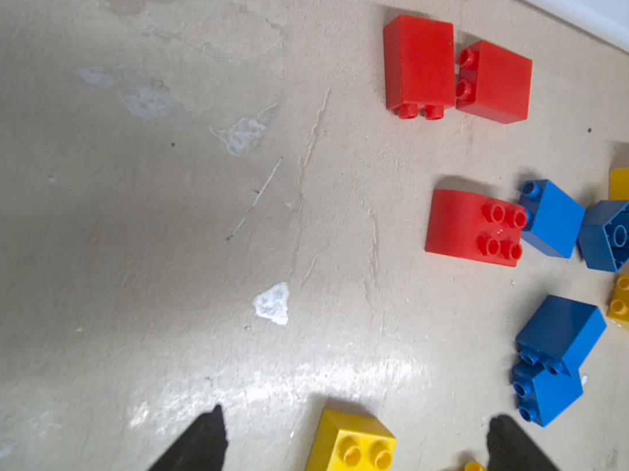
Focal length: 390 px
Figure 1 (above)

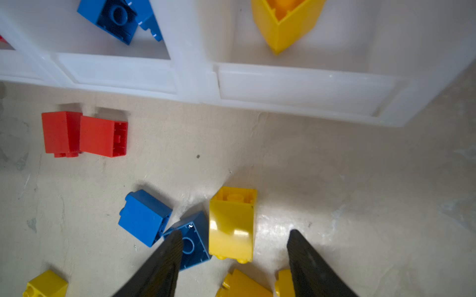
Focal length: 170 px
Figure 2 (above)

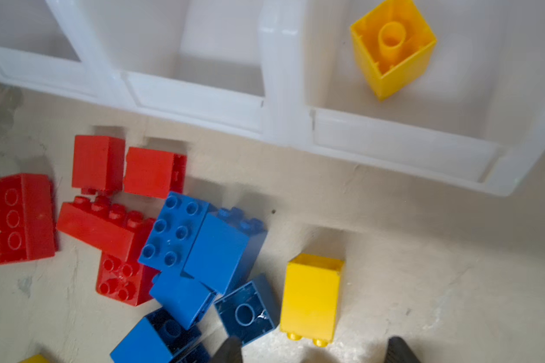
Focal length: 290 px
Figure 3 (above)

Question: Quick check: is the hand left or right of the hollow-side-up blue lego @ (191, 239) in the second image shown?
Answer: Right.

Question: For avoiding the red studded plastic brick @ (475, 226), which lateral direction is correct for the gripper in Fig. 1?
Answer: Left.

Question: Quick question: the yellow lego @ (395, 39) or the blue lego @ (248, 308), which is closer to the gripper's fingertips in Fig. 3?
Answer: The blue lego.

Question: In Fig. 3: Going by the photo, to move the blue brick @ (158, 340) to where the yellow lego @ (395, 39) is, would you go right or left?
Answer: Right.

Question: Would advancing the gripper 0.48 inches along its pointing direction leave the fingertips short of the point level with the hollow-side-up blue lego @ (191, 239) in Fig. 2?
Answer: Yep.

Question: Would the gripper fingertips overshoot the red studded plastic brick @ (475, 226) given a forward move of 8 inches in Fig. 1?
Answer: Yep.

